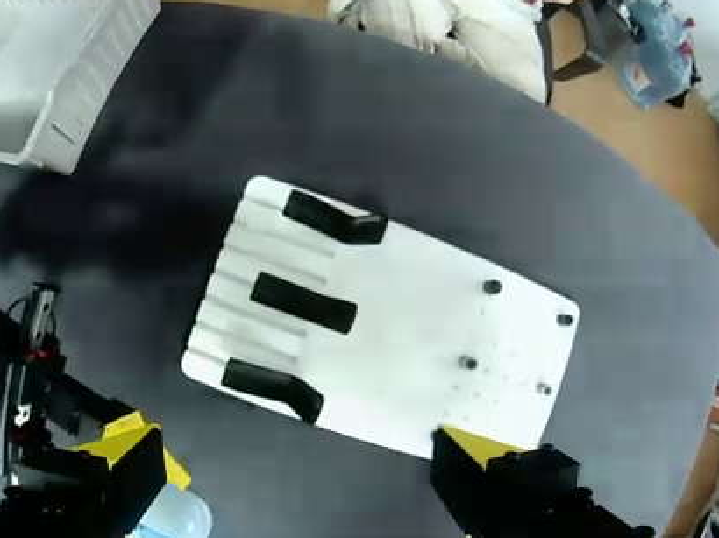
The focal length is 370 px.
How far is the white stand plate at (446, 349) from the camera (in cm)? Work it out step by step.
True size ≈ 15.9 cm
Edges: (347, 434), (421, 234)
Size in pixels = √((421 − 347)² + (434 − 234)²) = 213 px
Distance = focal length × true size ÷ size in pixels = 370 × 15.9 ÷ 213 = 27.6 cm
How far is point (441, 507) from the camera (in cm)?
26.5
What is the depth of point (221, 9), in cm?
28.4
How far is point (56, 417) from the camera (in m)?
0.13
